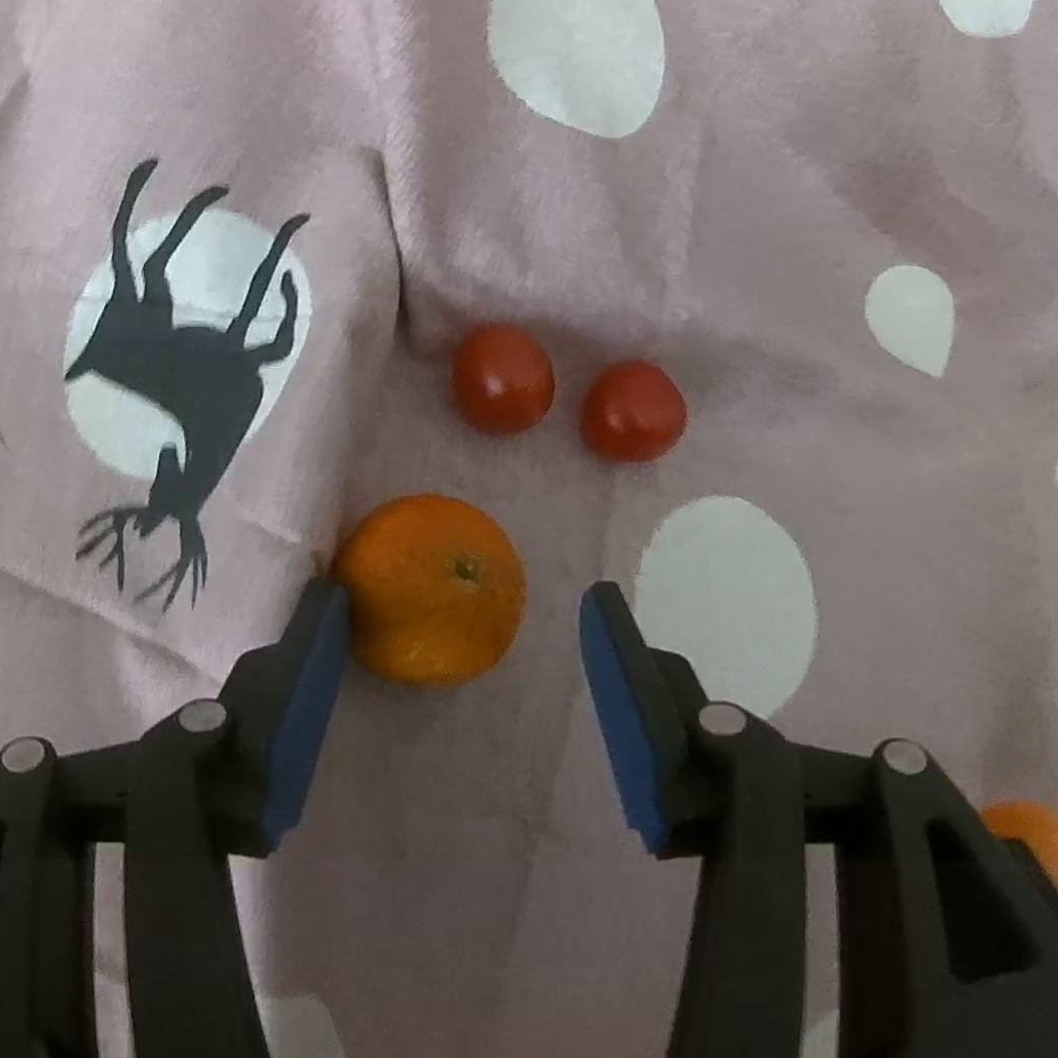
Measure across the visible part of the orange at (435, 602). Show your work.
Physical size ~ 4.0 cm
Opposite edges: (409, 495), (456, 685)
Apparent size = sqrt((456 - 409)**2 + (685 - 495)**2) = 196 px
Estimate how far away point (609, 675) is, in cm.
9.5
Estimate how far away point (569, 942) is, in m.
0.117
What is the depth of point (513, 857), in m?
0.125
